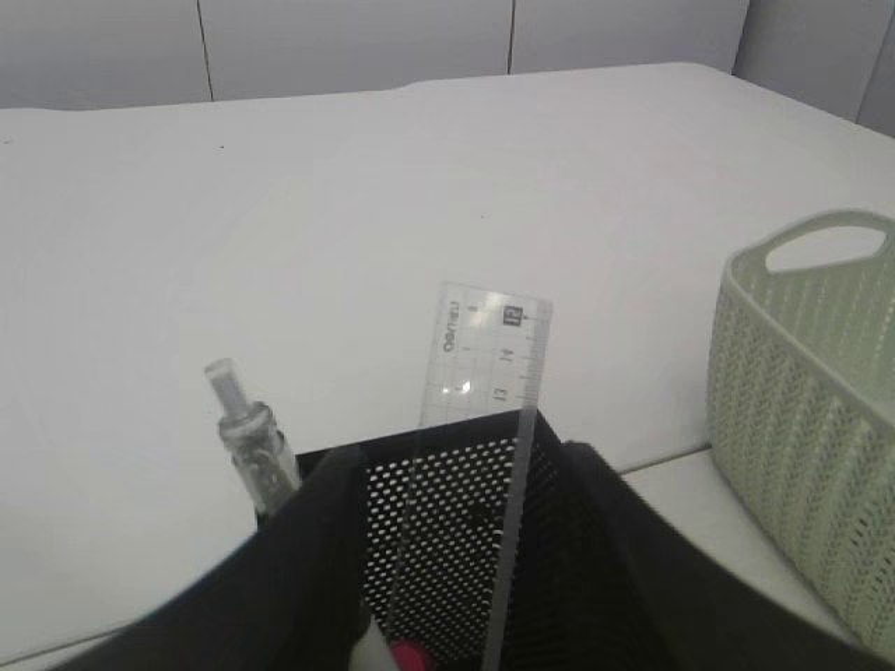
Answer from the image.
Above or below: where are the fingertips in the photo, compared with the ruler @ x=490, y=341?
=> below
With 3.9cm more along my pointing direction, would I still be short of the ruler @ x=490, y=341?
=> yep
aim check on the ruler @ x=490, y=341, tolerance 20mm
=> yep
